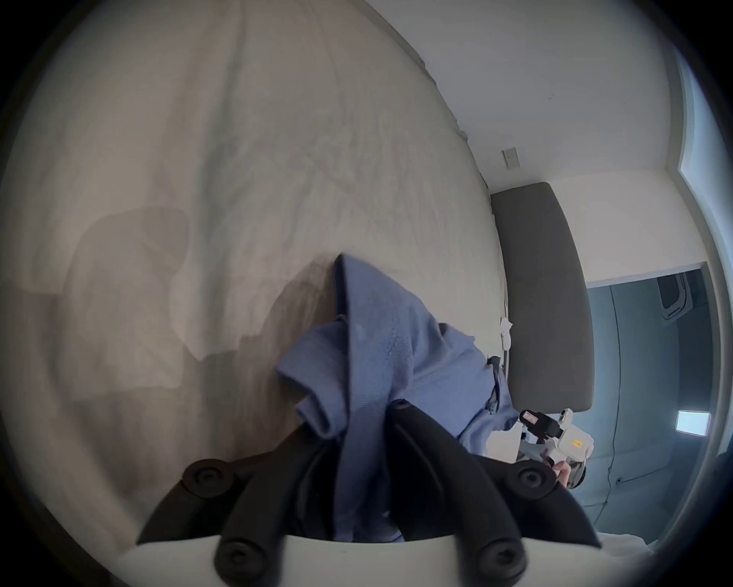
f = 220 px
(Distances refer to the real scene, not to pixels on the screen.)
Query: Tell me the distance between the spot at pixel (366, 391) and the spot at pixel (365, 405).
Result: 0.6 cm
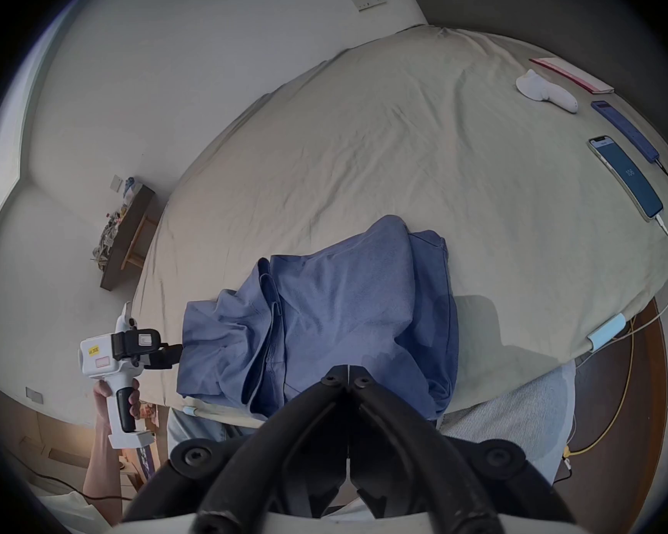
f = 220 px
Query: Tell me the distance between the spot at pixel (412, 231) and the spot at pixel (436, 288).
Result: 7.5 cm
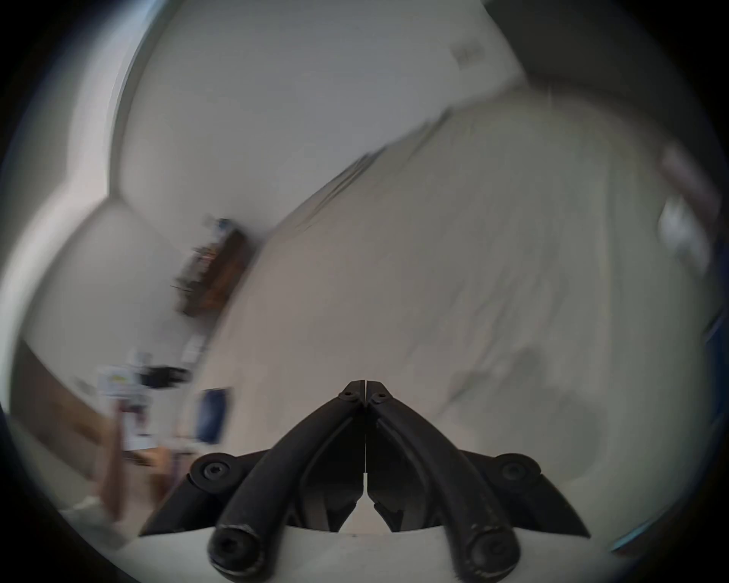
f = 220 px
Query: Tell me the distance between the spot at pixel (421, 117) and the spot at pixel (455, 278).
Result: 107.6 cm
